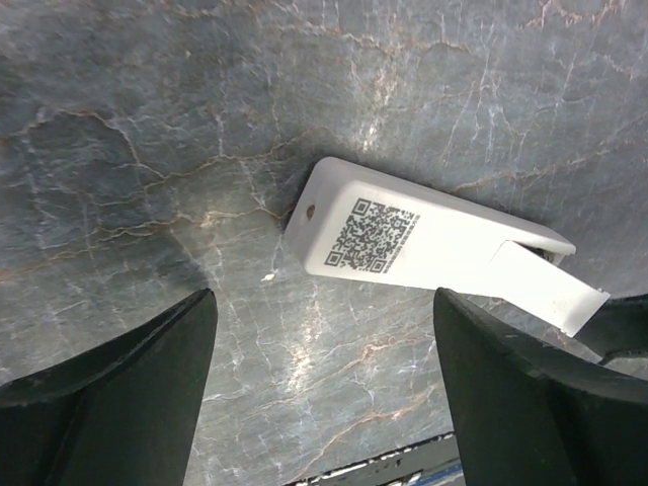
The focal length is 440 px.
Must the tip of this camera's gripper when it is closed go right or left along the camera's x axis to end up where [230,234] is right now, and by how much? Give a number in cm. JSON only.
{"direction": "left", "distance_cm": 3.1}

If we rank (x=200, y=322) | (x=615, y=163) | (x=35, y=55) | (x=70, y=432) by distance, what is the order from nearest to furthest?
(x=70, y=432)
(x=35, y=55)
(x=200, y=322)
(x=615, y=163)

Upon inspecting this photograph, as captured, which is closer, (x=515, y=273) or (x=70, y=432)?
(x=70, y=432)

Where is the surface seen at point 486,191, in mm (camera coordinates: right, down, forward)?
(71, -22, 191)

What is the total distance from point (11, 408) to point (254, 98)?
3.72 inches

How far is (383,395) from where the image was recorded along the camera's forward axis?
0.253m

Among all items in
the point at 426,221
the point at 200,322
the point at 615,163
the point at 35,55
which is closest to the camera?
the point at 35,55

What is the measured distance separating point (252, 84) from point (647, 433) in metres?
0.113

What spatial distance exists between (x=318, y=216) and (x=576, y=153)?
143mm

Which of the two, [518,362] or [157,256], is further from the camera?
[157,256]

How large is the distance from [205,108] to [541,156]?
0.149 metres

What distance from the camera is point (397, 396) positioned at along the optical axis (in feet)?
0.857

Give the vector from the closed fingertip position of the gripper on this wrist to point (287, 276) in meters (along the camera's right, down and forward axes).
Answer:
(-0.014, -0.006, 0.018)

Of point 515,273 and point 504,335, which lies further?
point 515,273

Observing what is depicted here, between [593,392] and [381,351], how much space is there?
0.167 m

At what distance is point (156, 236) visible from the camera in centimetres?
13.4

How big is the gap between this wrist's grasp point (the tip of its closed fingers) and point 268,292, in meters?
0.028

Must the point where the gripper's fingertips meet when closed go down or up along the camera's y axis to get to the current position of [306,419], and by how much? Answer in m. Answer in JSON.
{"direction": "down", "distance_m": 0.075}

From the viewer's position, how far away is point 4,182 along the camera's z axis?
108mm

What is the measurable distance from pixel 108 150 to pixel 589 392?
11.7cm

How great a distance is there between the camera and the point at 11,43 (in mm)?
94

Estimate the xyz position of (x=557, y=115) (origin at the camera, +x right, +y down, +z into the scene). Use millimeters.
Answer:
(99, -54, 183)

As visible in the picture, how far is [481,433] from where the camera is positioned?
10.3 centimetres

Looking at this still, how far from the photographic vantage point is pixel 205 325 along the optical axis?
0.438 feet

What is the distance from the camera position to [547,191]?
0.211 metres

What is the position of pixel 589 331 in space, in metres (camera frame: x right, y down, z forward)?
(0.129, 0.043, 0.209)

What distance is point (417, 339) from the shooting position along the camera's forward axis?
23.4cm
